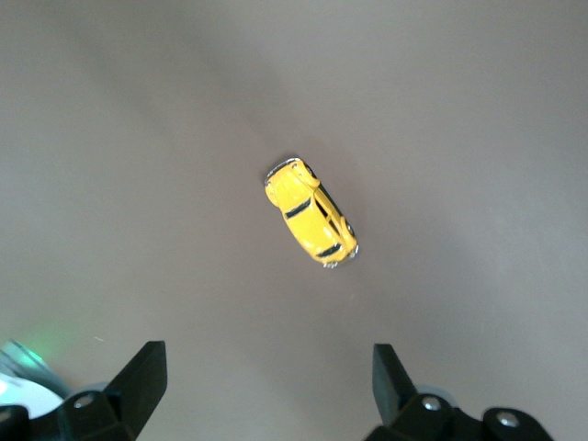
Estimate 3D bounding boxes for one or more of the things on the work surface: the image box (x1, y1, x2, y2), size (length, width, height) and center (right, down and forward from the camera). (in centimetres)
- yellow toy car: [265, 158, 358, 268]; [10.9, 4.4, 3.5]; [1.8, -0.6, 33.3] cm

